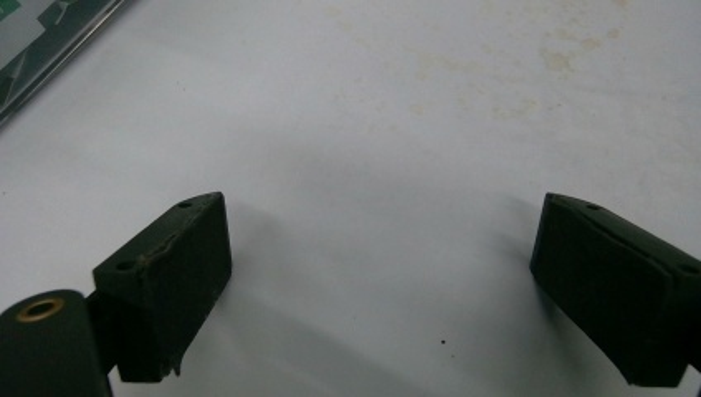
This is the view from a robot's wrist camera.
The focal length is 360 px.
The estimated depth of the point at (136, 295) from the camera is 6.2 cm.
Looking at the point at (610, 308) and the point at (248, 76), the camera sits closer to the point at (610, 308).
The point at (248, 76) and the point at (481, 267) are 13.6 cm apart.
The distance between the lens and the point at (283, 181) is 15.4 cm.
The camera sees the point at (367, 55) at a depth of 17.2 cm.
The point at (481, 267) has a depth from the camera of 13.3 cm.
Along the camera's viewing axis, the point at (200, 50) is 18.4 cm out.
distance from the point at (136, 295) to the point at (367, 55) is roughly 14.6 cm
